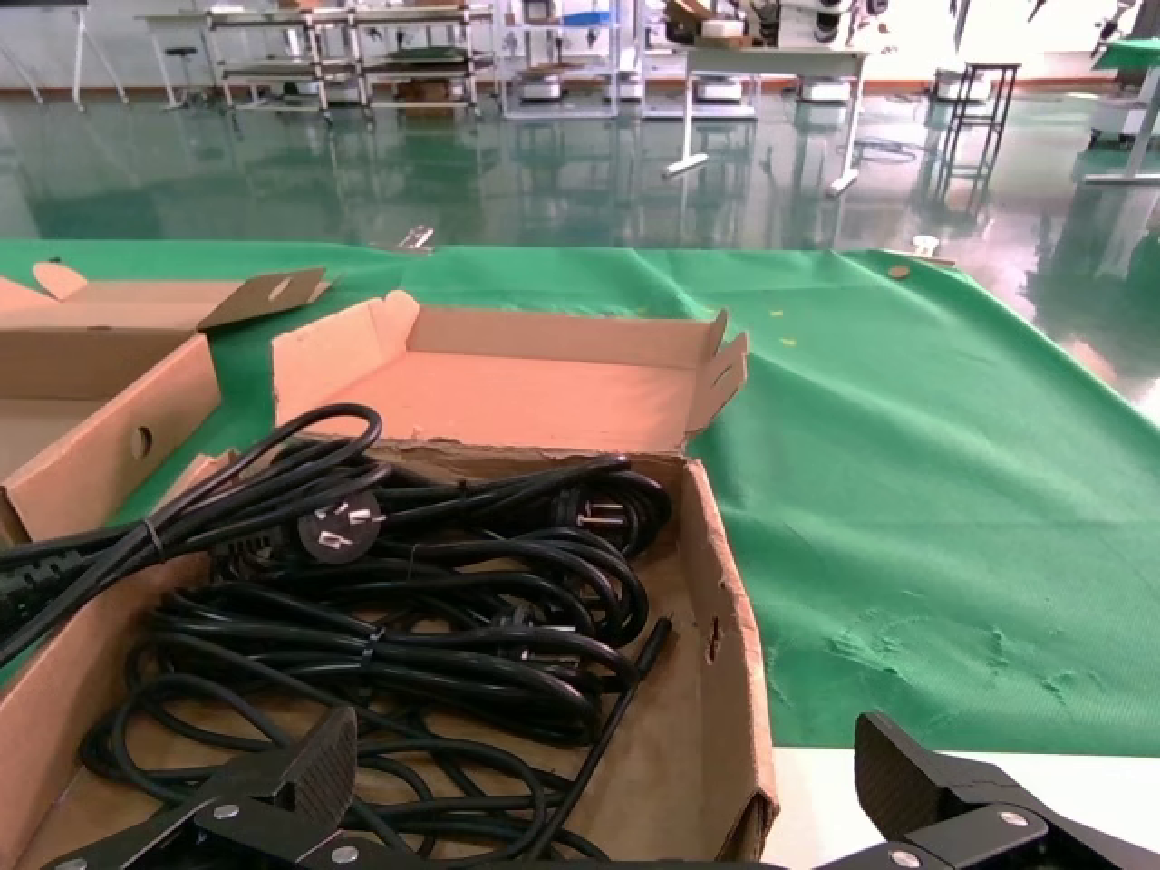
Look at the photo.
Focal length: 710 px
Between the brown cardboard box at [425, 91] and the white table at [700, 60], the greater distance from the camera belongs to the brown cardboard box.
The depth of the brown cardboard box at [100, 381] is 48 centimeters.
